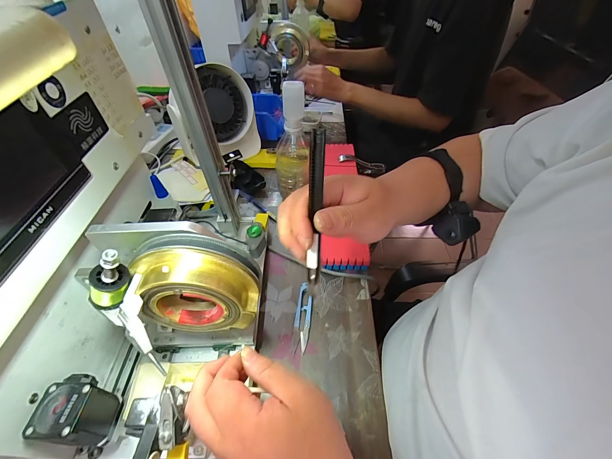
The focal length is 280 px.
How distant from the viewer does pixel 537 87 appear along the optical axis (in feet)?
2.51

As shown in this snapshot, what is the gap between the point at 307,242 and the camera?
210 mm

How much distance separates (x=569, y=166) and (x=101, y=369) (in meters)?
0.51

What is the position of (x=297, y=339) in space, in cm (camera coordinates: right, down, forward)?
(-1.1, 15.2, 38.3)

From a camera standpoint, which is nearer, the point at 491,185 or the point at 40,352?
the point at 40,352

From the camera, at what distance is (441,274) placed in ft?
1.59

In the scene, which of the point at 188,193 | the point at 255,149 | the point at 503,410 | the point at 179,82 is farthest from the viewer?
the point at 255,149

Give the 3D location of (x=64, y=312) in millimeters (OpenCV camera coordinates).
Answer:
(-245, 85, 283)

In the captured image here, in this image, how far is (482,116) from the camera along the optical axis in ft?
3.16

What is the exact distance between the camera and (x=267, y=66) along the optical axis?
0.81m

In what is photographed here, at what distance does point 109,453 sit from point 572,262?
460 mm

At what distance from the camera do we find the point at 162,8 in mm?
266

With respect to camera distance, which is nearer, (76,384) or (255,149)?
(76,384)

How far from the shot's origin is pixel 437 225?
12.74 inches

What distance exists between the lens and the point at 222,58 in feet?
2.50

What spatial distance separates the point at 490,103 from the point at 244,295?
984 mm

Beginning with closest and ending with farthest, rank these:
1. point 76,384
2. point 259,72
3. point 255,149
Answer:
point 76,384 < point 255,149 < point 259,72

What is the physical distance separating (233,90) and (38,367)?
548 mm

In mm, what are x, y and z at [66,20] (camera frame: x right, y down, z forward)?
(-219, -191, 257)

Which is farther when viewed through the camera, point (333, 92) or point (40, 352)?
point (333, 92)

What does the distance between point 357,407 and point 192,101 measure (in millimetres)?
412

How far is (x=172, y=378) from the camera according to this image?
0.33m

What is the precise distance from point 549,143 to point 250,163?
1.744 ft
